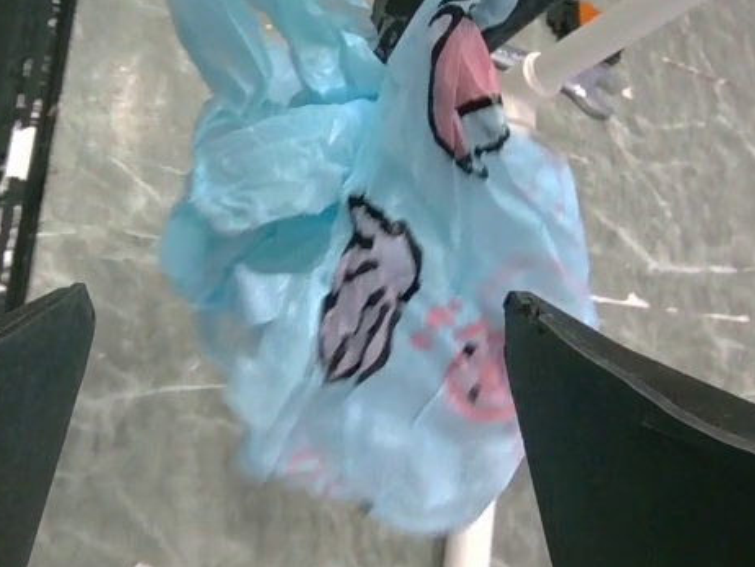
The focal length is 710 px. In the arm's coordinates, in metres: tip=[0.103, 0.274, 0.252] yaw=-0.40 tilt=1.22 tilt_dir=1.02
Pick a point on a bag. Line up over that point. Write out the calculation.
Bag: at (379, 319)
Going straight down, the gripper lands at: (285, 309)
Error right in the picture ≈ 0.021 m
Error up in the picture ≈ -0.001 m
Picture right, in the arm's axes = (cos(yaw), sin(yaw)) = (cos(-0.40), sin(-0.40)) = (0.921, -0.389)
Picture up, in the arm's axes = (-sin(yaw), cos(yaw)) = (0.389, 0.921)
Move = error right * picture right + error up * picture up = 0.021 * (0.921, -0.389) + (-0.001) * (0.389, 0.921) = (0.019, -0.009) m
Target = tip + move = (0.103, 0.274) + (0.019, -0.009) = (0.122, 0.265) m
Length of the move = sqrt(0.019^2 + (-0.009)^2) = 0.021 m
Lined up before moving (within 0.02 m)? 0.021 >= 0.02, so no
